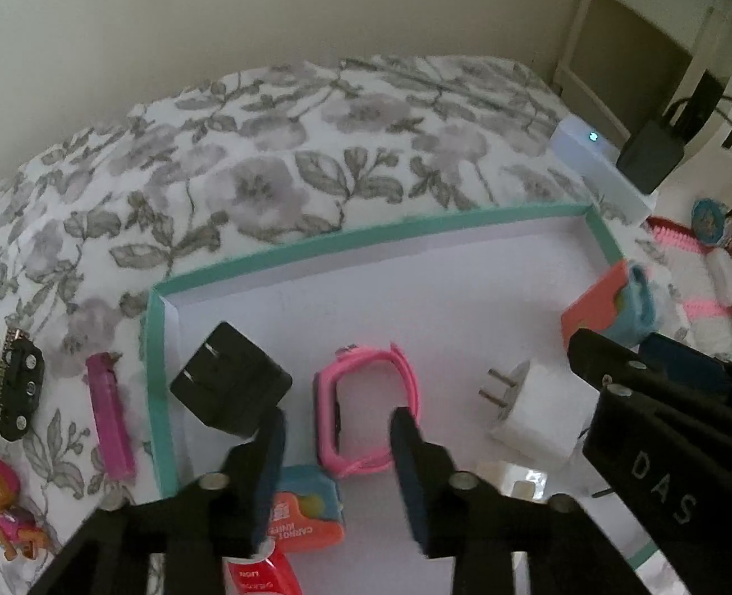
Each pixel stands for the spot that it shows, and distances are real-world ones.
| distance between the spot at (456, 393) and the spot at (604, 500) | 13 centimetres |
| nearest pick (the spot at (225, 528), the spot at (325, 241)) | The spot at (225, 528) |
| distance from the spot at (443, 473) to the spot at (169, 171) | 29 centimetres |
